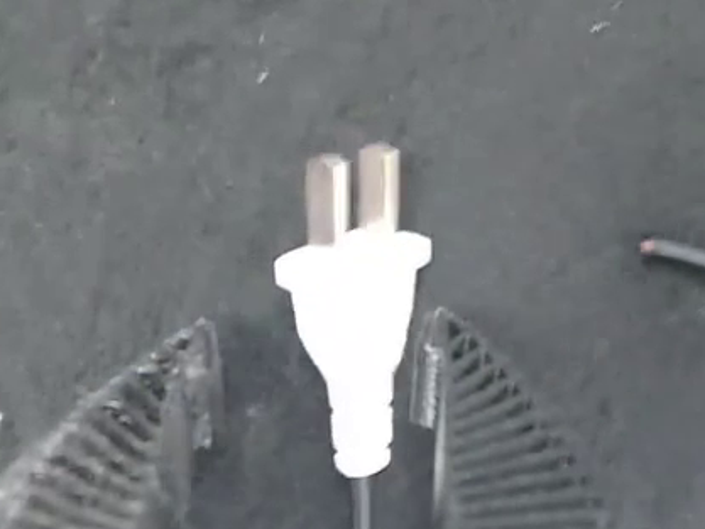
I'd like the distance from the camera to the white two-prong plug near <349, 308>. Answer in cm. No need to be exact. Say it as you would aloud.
Eleven centimetres.
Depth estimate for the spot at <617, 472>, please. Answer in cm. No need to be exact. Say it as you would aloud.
Fourteen centimetres.
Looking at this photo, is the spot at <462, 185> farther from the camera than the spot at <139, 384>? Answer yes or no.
Yes.
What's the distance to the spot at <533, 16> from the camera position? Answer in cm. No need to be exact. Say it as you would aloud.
Thirteen centimetres.
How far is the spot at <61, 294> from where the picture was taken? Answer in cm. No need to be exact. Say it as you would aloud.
Twelve centimetres.
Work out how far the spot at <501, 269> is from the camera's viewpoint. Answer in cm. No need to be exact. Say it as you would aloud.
Thirteen centimetres.
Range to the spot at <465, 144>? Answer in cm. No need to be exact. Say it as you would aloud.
Thirteen centimetres.
